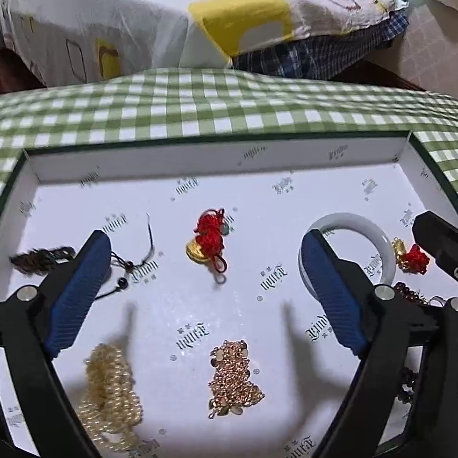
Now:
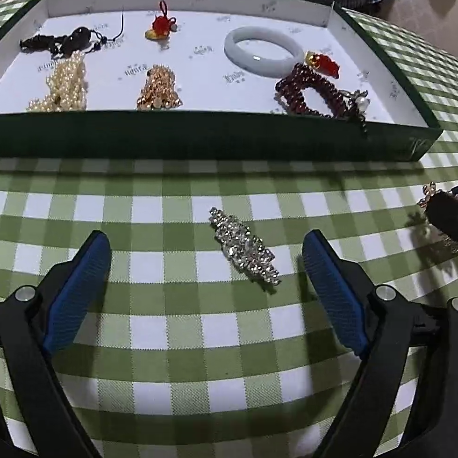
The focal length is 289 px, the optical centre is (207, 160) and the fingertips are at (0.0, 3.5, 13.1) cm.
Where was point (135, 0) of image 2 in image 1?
[158, 163]
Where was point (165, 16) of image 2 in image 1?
[211, 211]
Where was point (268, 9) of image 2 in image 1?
[336, 156]
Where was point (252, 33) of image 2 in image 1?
[330, 224]
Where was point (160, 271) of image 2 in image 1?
out of view
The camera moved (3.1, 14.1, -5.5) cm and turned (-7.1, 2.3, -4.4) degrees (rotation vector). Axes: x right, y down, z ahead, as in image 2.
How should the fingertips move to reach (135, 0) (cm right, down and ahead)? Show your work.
Same point in image 1: (158, 163)
Lens distortion: too large to triangulate
Depth ~ 25.9 cm
Right of the camera ~ -7.4 cm
Down from the camera ~ -16.5 cm
Offset = (right, down, depth) - fingertips = (-7.4, -16.5, 25.9) - (0.0, 3.5, 13.1) = (-7.4, -20.0, 12.8) cm
Is that point where the fingertips would close? no
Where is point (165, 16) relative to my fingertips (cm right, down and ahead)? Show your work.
Same point in image 1: (211, 211)
Lens distortion: too large to triangulate
Depth ~ 22.2 cm
Right of the camera ~ -3.5 cm
Down from the camera ~ -12.2 cm
Offset = (right, down, depth) - fingertips = (-3.5, -12.2, 22.2) - (0.0, 3.5, 13.1) = (-3.5, -15.7, 9.1) cm
Is that point where the fingertips would close? no
